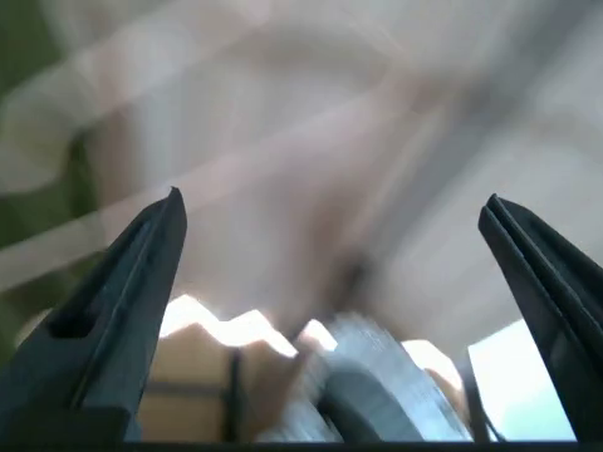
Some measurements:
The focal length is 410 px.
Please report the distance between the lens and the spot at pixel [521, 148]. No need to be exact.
24 in
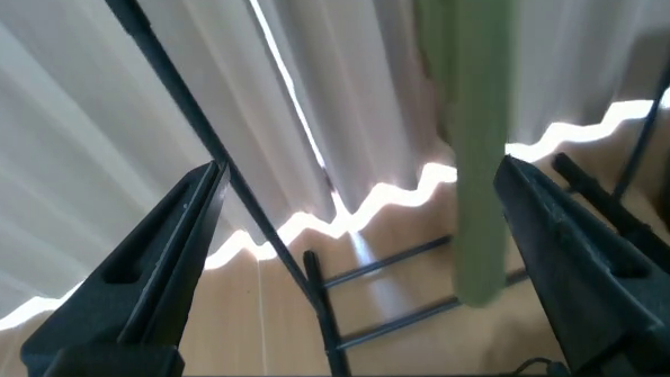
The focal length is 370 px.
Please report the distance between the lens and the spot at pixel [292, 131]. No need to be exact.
31 in
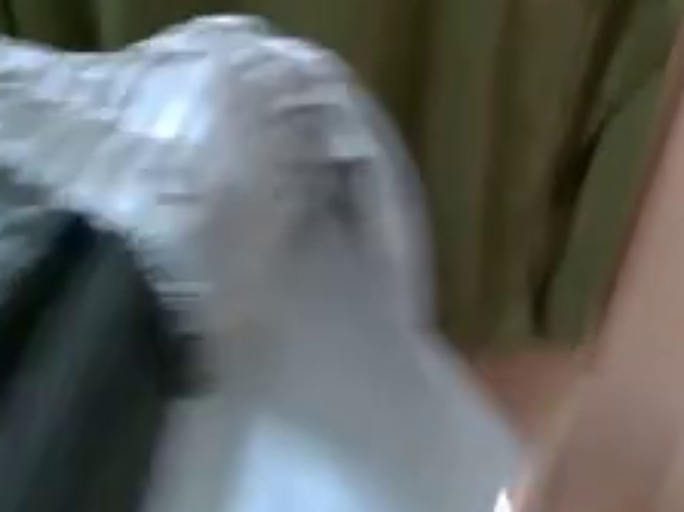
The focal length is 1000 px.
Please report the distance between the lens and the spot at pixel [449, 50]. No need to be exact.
27 in
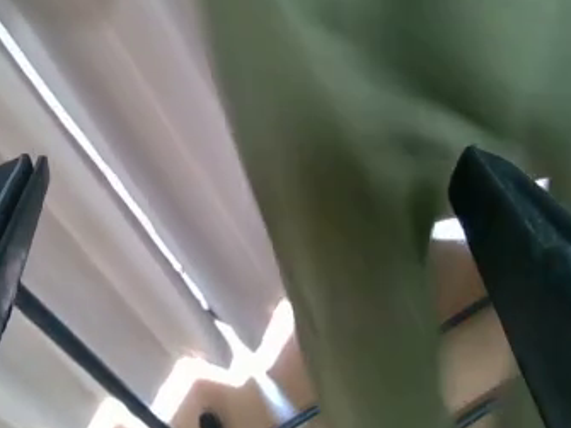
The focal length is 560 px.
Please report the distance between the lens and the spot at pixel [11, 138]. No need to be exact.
26 in
